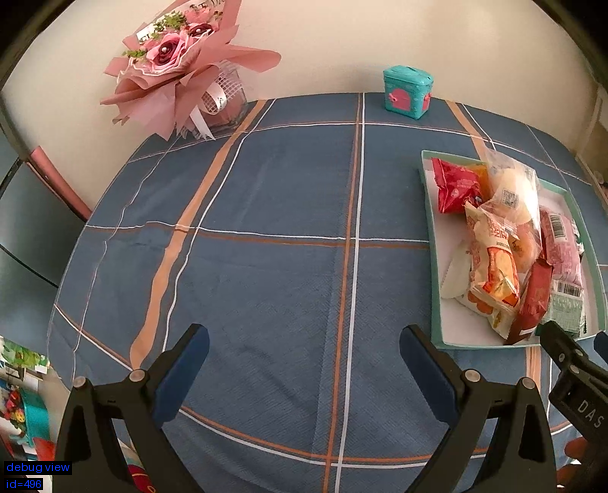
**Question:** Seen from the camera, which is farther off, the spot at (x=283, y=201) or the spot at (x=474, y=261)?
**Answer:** the spot at (x=283, y=201)

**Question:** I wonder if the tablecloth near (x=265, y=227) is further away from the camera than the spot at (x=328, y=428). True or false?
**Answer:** true

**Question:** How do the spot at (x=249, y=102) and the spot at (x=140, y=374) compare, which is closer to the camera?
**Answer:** the spot at (x=140, y=374)

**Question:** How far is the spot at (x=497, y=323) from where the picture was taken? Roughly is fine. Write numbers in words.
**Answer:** one hundred forty-eight millimetres

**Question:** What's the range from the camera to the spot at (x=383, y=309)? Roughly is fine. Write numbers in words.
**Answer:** one hundred ninety-three millimetres

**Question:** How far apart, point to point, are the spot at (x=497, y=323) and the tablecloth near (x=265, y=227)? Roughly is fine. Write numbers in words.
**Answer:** two hundred sixty millimetres

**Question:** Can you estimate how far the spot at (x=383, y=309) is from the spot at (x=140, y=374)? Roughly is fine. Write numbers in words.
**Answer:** one hundred eighty-four millimetres

